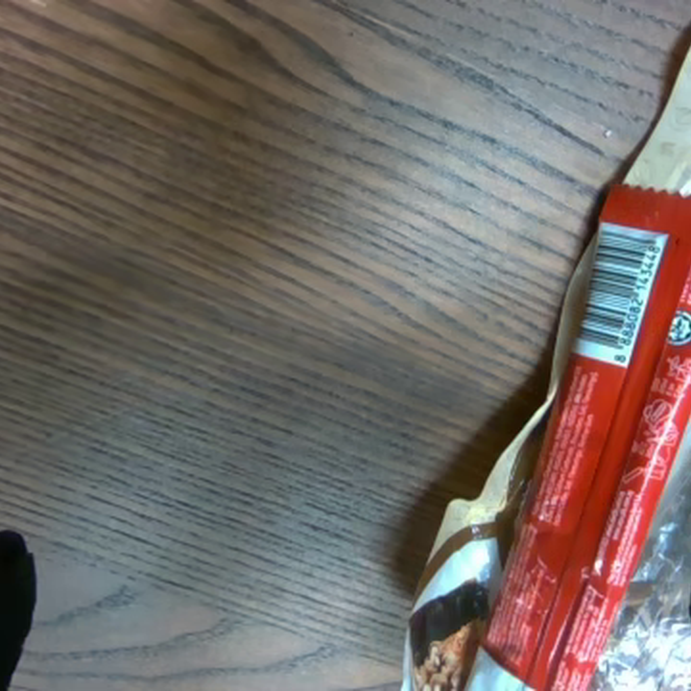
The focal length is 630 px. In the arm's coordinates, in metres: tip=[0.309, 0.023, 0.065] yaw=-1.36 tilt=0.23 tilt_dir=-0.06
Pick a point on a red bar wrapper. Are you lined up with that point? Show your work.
Red bar wrapper: at (674, 242)
Spot straight below the gripper: (334, 407)
Gap right in the picture ≈ 0.077 m
Gap up in the picture ≈ 0.046 m
Picture right, in the arm's axes = (cos(yaw), sin(yaw)) = (cos(-1.36), sin(-1.36)) = (0.209, -0.978)
Picture up, in the arm's axes = (-sin(yaw), cos(yaw)) = (0.978, 0.209)
Move = gap right · picture right + gap up · picture up = 0.077 · (0.209, -0.978) + 0.046 · (0.978, 0.209) = (0.061, -0.066) m
Target = tip + move = (0.309, 0.023) + (0.061, -0.066) = (0.370, -0.043) m
Distance to move = √(0.061² + (-0.066)²) = 0.090 m
Lined up (within 0.02 m)? 0.090 ≥ 0.02, so no
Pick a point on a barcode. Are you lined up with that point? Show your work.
Barcode: at (628, 248)
Spot straight below the gripper: (334, 407)
Gap right in the picture ≈ 0.069 m
Gap up in the picture ≈ 0.045 m
Picture right, in the arm's axes = (cos(yaw), sin(yaw)) = (cos(-1.36), sin(-1.36)) = (0.209, -0.978)
Picture up, in the arm's axes = (-sin(yaw), cos(yaw)) = (0.978, 0.209)
Move = gap right · picture right + gap up · picture up = 0.069 · (0.209, -0.978) + 0.045 · (0.978, 0.209) = (0.058, -0.058) m
Target = tip + move = (0.309, 0.023) + (0.058, -0.058) = (0.367, -0.035) m
Distance to move = √(0.058² + (-0.058)²) = 0.082 m
Lined up (within 0.02 m)? 0.082 ≥ 0.02, so no
